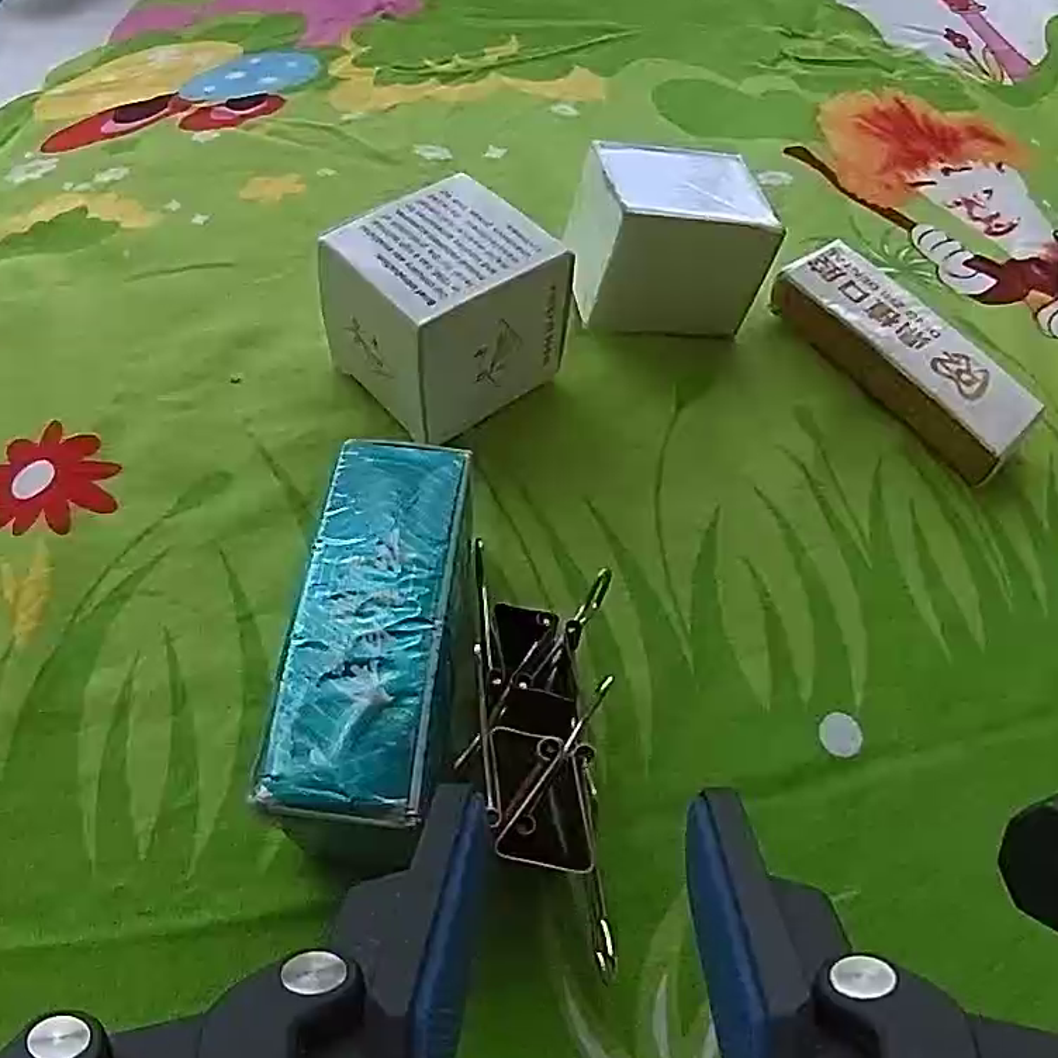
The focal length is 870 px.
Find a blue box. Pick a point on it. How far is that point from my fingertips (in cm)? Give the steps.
Where the fingertips would meet: at (578, 807), depth ≈ 13.1 cm
Blue box: at (366, 678), depth ≈ 13.2 cm
Ahead = object depth - fingertip depth = 13.2 - 13.1 = 0.1 cm
Right of the fingertips ≈ -3.3 cm
Down from the fingertips ≈ -2.0 cm
Distance = sqrt(ahead^2 + right^2 + down^2) = sqrt(0.1^2 + (-3.3)^2 + (-2.0)^2) = 3.9 cm
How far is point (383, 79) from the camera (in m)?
0.28
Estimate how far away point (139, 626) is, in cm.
16.3
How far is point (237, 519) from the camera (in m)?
0.18
